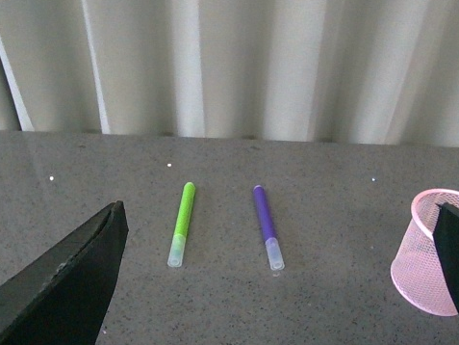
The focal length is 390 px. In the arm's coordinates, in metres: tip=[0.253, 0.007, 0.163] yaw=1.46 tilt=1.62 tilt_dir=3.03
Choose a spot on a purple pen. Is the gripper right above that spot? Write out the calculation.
Purple pen: at (267, 227)
Where the gripper would land: below the picture
Gap right in the picture ~ 0.031 m
Gap up in the picture ~ 0.287 m
Picture right, in the arm's axes = (cos(yaw), sin(yaw)) = (cos(1.46), sin(1.46)) = (0.111, 0.994)
Picture up, in the arm's axes = (-sin(yaw), cos(yaw)) = (-0.994, 0.111)
Move = gap right * picture right + gap up * picture up = 0.031 * (0.111, 0.994) + 0.287 * (-0.994, 0.111) = (-0.282, 0.063) m
Goal = tip + move = (0.253, 0.007) + (-0.282, 0.063) = (-0.029, 0.070) m
Length of the move = sqrt((-0.282)**2 + 0.063**2) = 0.289 m
Lined up (within 0.02 m)? 0.289 >= 0.02, so no
